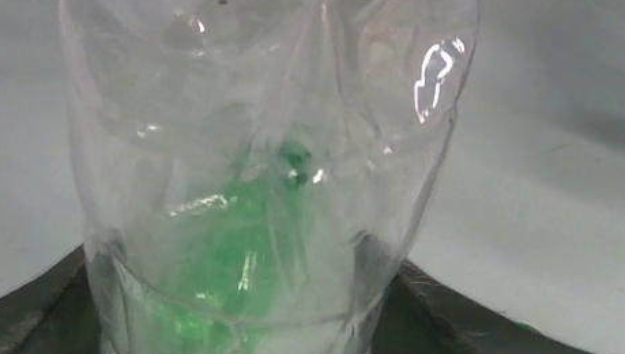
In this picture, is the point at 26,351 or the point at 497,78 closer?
the point at 26,351

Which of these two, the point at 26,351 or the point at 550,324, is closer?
the point at 26,351

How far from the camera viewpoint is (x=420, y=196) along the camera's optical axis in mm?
372

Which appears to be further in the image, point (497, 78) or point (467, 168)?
point (497, 78)

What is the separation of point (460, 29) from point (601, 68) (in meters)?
0.096

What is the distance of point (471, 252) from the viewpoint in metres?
0.352

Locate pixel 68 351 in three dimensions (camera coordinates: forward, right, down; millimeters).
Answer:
(99, -43, 31)

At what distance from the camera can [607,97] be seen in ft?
1.329

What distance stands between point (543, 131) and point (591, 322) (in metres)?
0.124

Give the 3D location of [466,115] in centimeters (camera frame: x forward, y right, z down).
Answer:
(40.1, 10.1, -4.1)

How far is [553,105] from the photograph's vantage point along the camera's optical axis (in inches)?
15.88

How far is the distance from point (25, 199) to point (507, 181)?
0.314 meters

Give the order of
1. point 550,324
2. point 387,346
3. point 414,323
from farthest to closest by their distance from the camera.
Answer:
point 550,324 → point 387,346 → point 414,323

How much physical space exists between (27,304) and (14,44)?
429 millimetres

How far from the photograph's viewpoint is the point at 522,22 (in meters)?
0.441

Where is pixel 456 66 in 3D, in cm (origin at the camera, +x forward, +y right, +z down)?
(42.1, 9.9, -7.7)

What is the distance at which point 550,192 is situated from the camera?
371 mm

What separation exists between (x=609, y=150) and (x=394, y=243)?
0.490 feet

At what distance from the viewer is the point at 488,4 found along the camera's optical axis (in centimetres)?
45.2

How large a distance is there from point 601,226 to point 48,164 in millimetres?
355

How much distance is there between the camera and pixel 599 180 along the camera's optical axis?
37.4 cm

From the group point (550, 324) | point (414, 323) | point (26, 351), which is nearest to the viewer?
point (26, 351)

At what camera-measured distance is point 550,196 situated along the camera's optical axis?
0.369m
